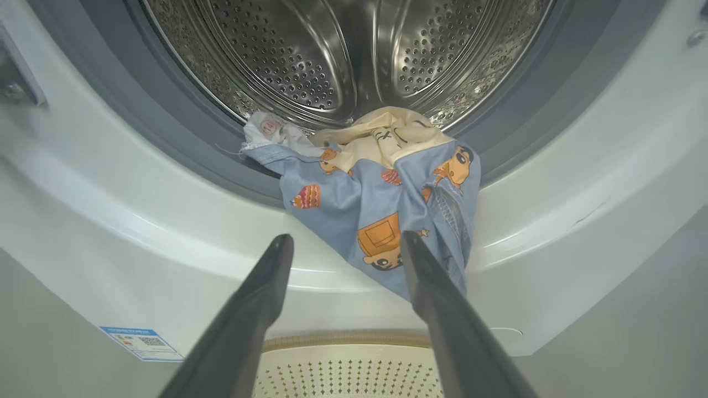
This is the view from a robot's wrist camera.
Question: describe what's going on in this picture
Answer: a patterned cloth is draped over the rim of an open front-load washing machine, with the metal drum visible behind it. two dark gripper fingers reach in from the bottom, and part of a cream-colored perforated basket or similar item shows between them.

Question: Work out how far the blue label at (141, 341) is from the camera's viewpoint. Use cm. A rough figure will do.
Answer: The depth is 31 cm.

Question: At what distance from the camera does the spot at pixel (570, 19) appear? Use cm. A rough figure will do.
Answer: It's roughly 14 cm from the lens.

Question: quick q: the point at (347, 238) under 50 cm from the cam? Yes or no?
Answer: yes

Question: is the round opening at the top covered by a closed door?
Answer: no, it's open and you can see right inside.

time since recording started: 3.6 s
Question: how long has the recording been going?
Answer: it's been going for 3.6 seconds.

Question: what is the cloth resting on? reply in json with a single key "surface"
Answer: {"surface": "rim of a washing machine opening"}

